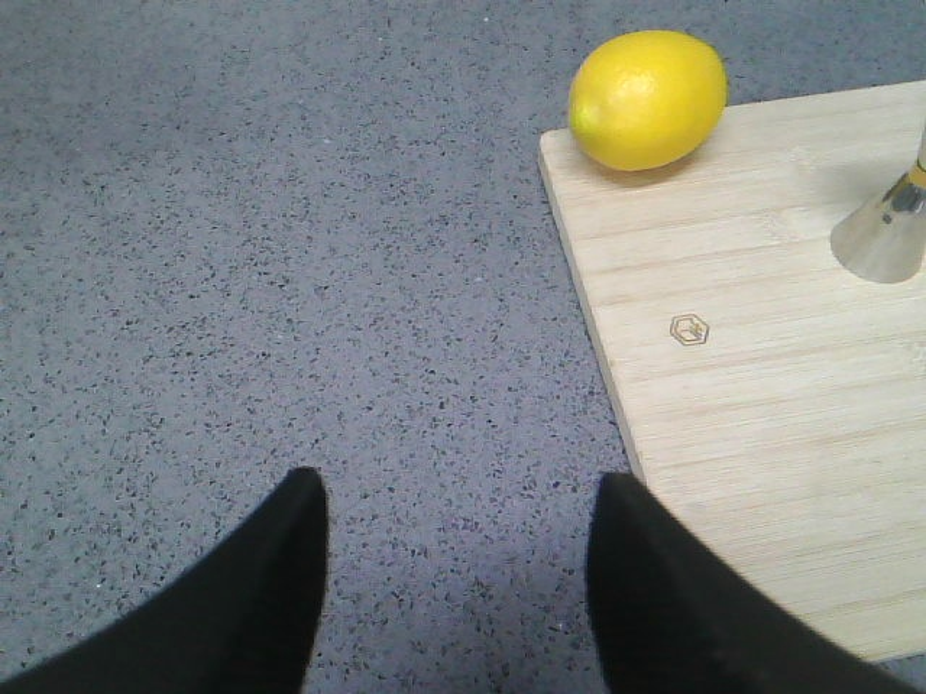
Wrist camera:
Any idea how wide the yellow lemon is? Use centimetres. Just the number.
7.4
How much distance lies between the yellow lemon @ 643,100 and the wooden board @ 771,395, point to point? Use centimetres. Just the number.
14.3
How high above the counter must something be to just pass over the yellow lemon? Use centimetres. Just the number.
8.3
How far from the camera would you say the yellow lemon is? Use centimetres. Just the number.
32.7
